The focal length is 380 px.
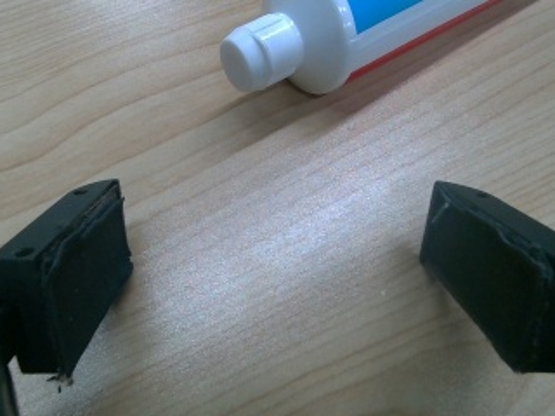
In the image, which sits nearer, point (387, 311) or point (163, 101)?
point (387, 311)

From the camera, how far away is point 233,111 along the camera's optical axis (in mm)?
126

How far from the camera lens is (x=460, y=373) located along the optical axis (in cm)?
10.0

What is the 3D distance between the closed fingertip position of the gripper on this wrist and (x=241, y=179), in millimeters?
12

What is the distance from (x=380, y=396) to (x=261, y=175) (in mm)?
69

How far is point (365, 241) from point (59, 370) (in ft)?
0.270

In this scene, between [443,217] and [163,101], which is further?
[163,101]

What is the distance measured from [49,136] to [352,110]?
0.100 m

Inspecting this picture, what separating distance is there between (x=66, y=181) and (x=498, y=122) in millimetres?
143

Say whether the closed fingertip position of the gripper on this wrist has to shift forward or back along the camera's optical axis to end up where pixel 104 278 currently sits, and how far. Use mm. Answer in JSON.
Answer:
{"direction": "back", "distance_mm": 27}

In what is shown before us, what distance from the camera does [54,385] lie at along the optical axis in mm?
89

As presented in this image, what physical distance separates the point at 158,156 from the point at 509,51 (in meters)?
0.136

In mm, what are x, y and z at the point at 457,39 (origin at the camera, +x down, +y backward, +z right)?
(-65, -148, 68)

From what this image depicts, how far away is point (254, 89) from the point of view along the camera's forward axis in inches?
4.21

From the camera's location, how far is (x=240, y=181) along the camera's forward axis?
11.6cm

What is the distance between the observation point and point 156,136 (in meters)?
0.119

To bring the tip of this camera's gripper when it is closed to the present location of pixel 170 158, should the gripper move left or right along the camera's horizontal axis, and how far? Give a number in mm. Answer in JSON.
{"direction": "left", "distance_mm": 31}

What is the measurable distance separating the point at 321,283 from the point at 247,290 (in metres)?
0.021

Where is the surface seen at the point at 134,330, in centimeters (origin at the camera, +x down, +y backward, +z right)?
(3.2, -9.6, -3.8)

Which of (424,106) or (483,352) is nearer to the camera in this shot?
(483,352)

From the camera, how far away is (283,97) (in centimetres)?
13.0

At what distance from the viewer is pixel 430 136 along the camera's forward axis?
0.129 meters

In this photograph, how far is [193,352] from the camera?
0.096m

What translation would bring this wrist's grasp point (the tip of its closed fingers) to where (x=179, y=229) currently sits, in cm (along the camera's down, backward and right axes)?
(1.1, 0.0, -2.6)

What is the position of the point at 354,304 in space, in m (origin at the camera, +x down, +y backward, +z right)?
(0.026, -0.105, 0.021)
